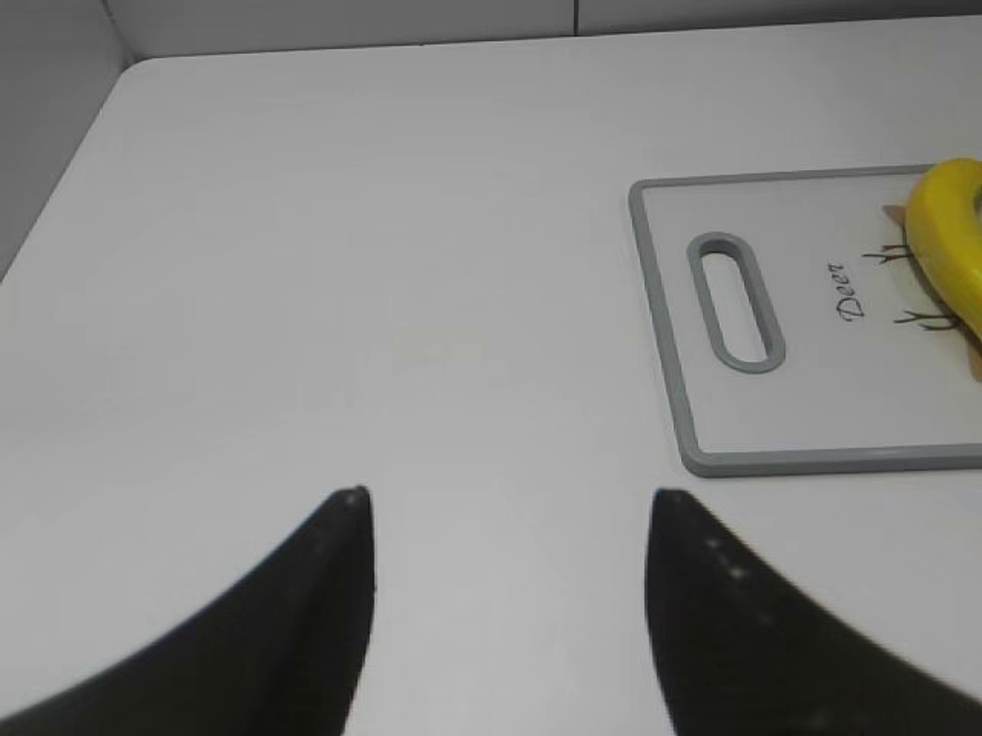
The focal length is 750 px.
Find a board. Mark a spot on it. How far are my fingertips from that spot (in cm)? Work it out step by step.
Where the fingertips would meet: at (509, 548), depth ~ 12.0 cm
Board: at (812, 399), depth ~ 39.7 cm
Ahead = object depth - fingertip depth = 39.7 - 12.0 = 27.7 cm
Right of the fingertips ~ 16.4 cm
Down from the fingertips ~ -0.4 cm
Distance = sqrt(ahead**2 + right**2 + down**2) = sqrt(27.7**2 + 16.4**2 + (-0.4)**2) = 32.2 cm
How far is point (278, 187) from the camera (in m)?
0.54
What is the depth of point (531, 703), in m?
0.32
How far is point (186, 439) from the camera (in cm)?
40.7
